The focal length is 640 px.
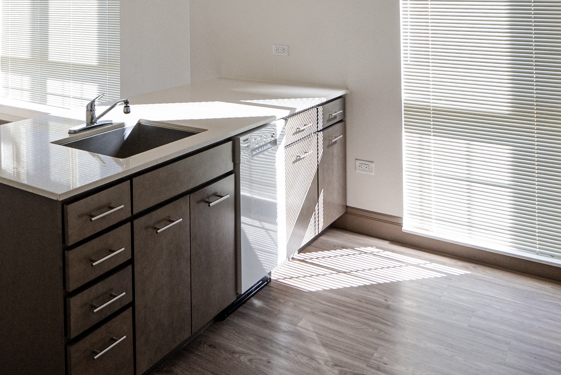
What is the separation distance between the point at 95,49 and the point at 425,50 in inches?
126

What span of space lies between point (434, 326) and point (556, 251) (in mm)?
1025

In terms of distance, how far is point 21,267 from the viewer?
203cm

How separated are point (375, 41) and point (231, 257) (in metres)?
1.75

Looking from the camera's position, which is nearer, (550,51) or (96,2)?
(550,51)

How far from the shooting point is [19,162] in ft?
7.03

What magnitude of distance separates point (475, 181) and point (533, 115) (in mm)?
489

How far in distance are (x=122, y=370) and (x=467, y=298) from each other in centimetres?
190

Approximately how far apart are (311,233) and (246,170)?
941mm

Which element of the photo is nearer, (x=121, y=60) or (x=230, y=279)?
(x=230, y=279)

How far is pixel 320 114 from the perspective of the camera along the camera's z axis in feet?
12.2

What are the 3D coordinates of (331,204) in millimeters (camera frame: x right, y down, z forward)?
(296, 100, 4006)

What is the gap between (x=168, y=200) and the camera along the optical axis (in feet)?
7.92

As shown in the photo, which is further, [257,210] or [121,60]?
[121,60]

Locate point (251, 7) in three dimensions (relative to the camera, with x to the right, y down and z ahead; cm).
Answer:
(-21, -123, 431)

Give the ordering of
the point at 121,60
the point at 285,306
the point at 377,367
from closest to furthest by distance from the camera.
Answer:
the point at 377,367
the point at 285,306
the point at 121,60

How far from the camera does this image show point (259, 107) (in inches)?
132

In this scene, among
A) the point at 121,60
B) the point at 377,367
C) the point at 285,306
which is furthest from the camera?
the point at 121,60

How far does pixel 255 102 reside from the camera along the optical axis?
11.5ft

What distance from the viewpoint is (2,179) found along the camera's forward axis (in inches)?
76.8

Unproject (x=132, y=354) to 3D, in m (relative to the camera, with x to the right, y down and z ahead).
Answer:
(-0.54, 0.60, 2.31)

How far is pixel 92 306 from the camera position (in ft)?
6.76

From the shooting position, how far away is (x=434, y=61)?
151 inches
